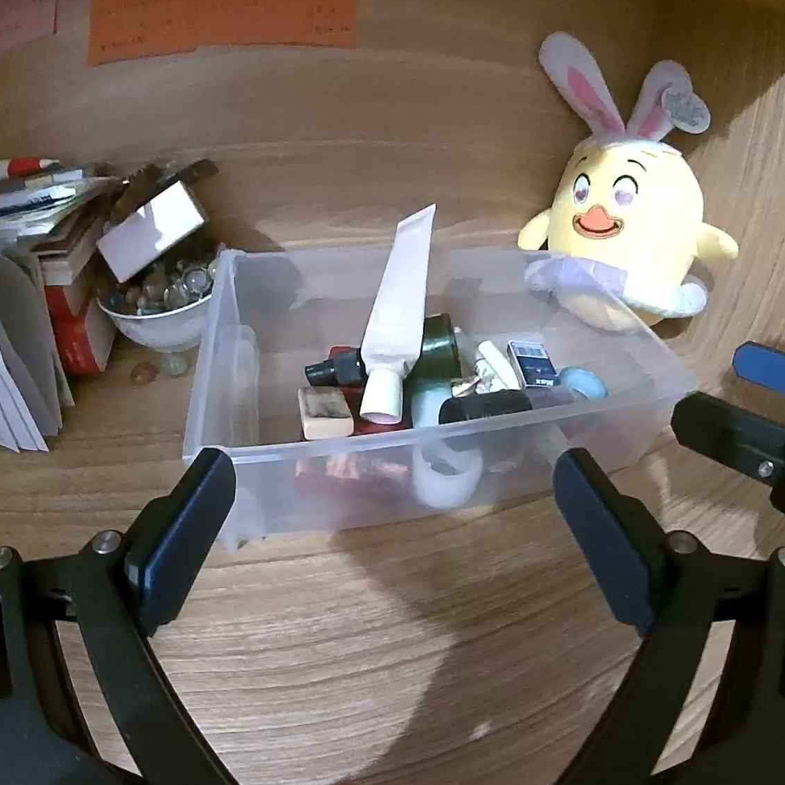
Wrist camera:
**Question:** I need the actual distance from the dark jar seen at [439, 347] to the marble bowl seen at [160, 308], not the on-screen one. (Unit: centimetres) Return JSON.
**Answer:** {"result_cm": 17.6}

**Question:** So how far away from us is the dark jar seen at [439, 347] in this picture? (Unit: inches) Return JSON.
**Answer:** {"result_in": 9.3}

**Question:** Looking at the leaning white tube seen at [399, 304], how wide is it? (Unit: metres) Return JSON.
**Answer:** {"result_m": 0.032}

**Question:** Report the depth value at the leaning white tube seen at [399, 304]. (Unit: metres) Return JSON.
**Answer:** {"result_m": 0.244}

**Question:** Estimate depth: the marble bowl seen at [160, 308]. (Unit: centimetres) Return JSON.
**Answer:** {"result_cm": 24.5}

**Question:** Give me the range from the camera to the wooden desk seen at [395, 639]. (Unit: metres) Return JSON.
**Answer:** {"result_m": 0.153}

